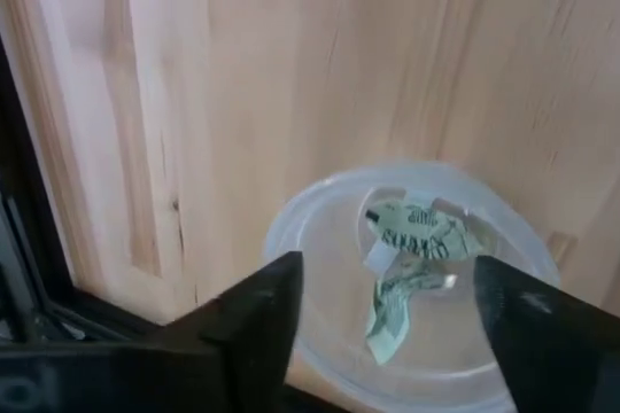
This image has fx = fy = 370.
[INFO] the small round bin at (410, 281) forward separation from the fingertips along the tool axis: 3.9 cm
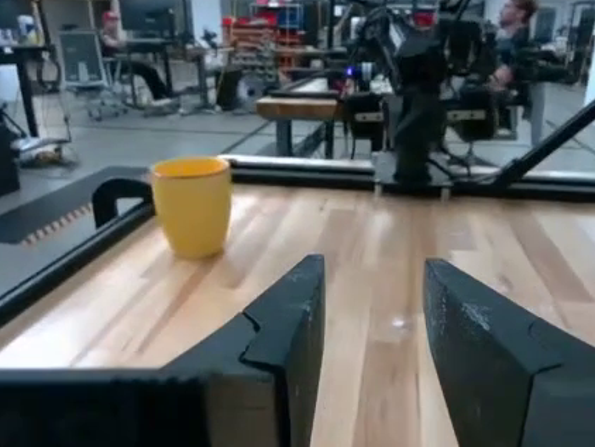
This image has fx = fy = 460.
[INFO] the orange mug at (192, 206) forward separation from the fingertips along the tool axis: 36.6 cm
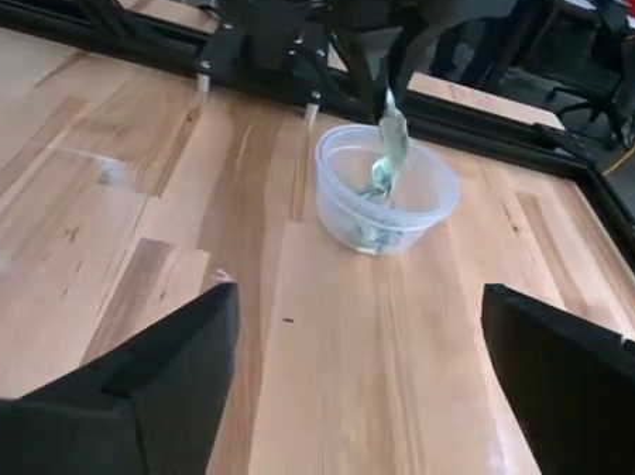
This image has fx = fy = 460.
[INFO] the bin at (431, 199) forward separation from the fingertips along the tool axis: 22.4 cm
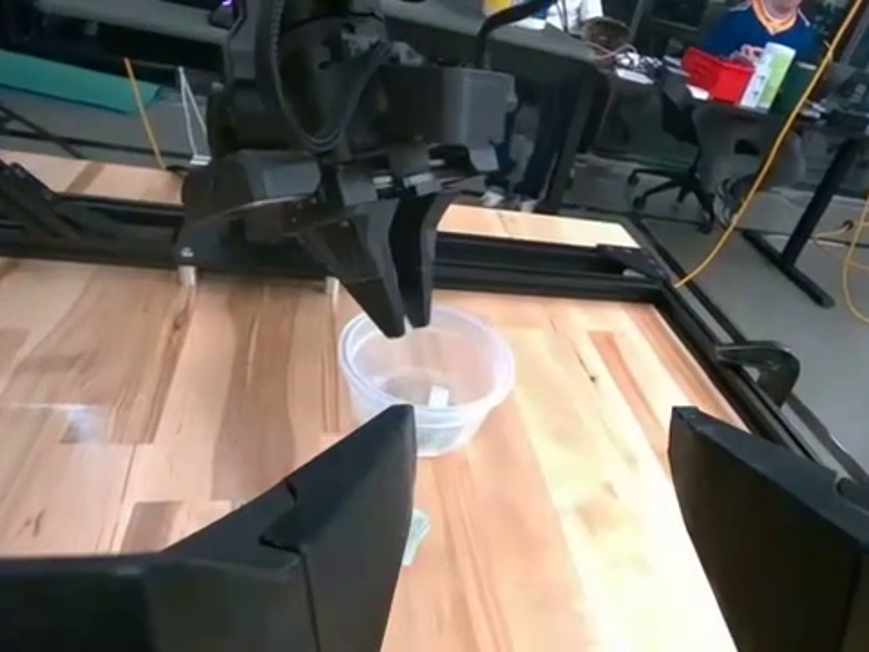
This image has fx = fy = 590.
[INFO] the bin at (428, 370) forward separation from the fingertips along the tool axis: 26.7 cm
